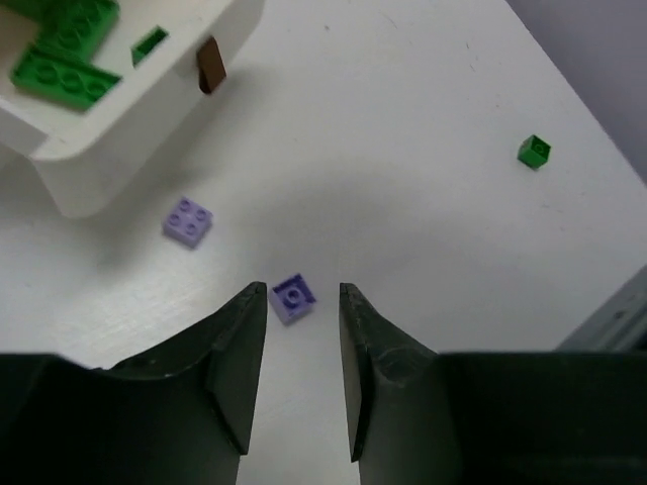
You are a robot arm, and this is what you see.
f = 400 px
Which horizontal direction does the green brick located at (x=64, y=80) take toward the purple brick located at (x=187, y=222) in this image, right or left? right
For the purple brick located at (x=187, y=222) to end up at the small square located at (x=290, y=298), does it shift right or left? right
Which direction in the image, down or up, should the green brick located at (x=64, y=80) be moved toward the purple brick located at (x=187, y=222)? down
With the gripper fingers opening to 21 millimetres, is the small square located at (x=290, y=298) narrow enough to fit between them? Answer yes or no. no
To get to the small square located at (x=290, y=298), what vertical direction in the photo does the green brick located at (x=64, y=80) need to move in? down
